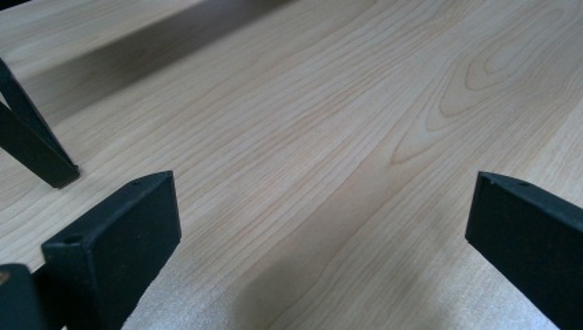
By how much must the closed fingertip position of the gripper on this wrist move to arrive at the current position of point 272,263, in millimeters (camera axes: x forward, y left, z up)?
(11, 17, -33)

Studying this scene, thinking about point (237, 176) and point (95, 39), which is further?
point (95, 39)

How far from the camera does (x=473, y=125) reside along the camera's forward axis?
16.7 centimetres

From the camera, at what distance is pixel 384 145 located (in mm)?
162

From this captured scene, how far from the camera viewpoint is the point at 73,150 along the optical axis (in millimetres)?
175

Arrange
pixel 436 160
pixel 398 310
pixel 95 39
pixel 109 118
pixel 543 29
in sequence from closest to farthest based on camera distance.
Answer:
pixel 398 310, pixel 436 160, pixel 109 118, pixel 543 29, pixel 95 39

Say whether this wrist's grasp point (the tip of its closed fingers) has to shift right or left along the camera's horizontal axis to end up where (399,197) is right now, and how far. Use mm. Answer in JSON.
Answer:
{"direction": "right", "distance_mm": 41}

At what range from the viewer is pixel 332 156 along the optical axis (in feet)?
0.523

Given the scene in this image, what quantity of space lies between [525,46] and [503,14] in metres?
0.049

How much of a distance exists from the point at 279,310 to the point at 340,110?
11.7cm

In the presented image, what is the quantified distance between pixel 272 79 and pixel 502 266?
16.9cm

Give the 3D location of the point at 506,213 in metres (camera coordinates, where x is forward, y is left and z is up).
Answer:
(0.077, -0.056, -0.013)

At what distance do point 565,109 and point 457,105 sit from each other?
59mm

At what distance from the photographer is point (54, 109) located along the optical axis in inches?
7.96

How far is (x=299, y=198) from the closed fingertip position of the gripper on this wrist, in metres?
0.032

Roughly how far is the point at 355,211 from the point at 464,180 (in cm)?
5.6

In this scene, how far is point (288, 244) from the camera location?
0.426 ft

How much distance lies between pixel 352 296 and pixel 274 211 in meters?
0.050

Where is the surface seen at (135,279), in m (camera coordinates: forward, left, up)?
(0.069, 0.036, -0.027)

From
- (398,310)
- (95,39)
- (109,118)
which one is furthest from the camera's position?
(95,39)

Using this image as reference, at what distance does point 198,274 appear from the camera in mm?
124

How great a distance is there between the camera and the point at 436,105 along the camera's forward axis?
17.9cm

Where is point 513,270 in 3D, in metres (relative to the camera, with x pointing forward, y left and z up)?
(0.077, -0.058, -0.027)

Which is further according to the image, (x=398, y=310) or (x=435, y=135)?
(x=435, y=135)

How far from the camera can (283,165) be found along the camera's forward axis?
15.7cm

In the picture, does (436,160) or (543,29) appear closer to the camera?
(436,160)

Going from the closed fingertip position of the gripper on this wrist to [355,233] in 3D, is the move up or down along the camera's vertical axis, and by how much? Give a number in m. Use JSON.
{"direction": "down", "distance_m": 0.022}
